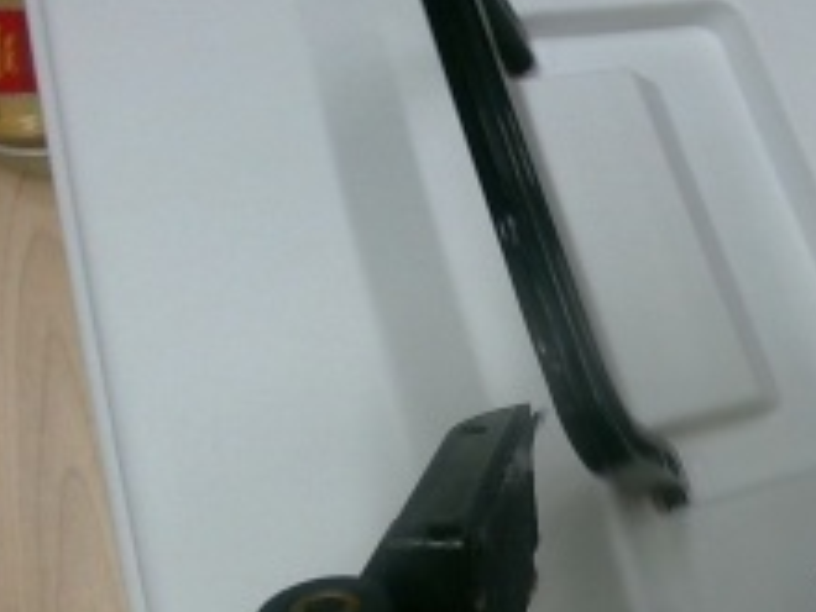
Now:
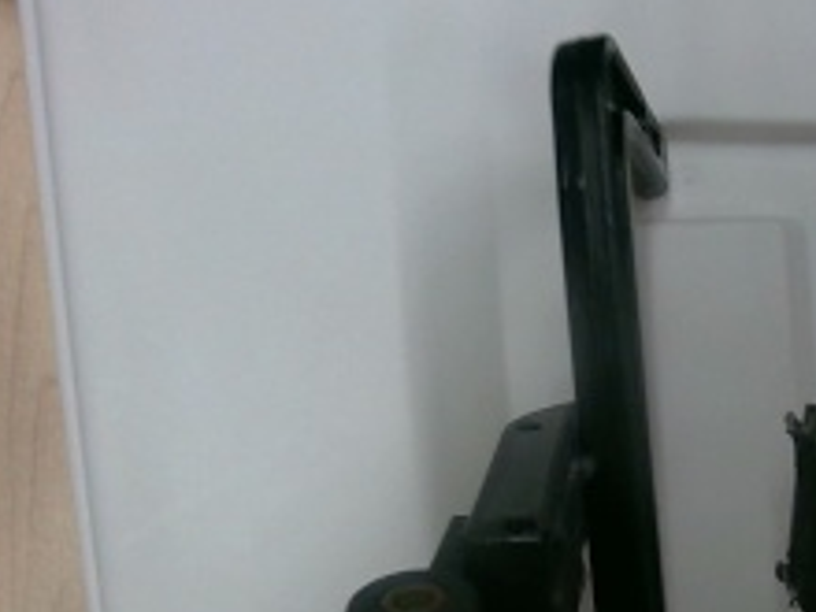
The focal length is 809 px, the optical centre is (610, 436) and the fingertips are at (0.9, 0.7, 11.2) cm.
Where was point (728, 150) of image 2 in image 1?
[579, 39]
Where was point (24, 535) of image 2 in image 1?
out of view
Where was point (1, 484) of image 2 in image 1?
[30, 573]
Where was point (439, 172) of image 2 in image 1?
[350, 66]
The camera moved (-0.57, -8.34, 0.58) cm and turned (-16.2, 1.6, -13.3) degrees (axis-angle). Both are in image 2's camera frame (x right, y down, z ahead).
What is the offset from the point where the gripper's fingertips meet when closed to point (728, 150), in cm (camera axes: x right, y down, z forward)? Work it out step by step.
Same point in image 1: (579, 39)
Lens distortion: small
With the camera's turn undone = (579, 39) rotated by (16.2, -1.6, 13.3) degrees = (690, -297)
Shift in y = -297 − 150 = -447 px
Pixels from centre = -297 − 436 = -733 px
Depth = (focal length × move down − pixels from centre × move ahead) ÷ shift = (809 × (-8.34) − (-733) × 0.58) ÷ (-447) = (-6747.06 − (-425.14)) ÷ (-447) = -6321.92 ÷ (-447) = 14.1 cm
Right of the camera = (x − centre x) × depth ÷ focal length = (728 − 610) × 14.1 ÷ 809 = 2.1 cm
Down from the camera = (y − centre y) × depth ÷ focal length = (150 − 436) × 14.1 ÷ 809 = -5.0 cm
From the fingertips = (right, down, depth) − fingertips = (2.1, -5.0, 14.1) − (0.9, 0.7, 11.2) = (1.2, -5.7, 2.9) cm
Would the fingertips close on that exact spot? no
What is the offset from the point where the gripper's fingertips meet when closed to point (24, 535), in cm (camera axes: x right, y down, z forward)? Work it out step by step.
Same point in image 1: out of view, so can't triangulate
Estimated depth ≈ 23.3 cm
Right of the camera ≈ -17.1 cm
Down from the camera ≈ 2.9 cm
From the fingertips = (right, down, depth) − fingertips = (-17.1, 2.9, 23.3) − (0.9, 0.7, 11.2) = (-18.0, 2.2, 12.1) cm
Would the fingertips close on that exact spot? no
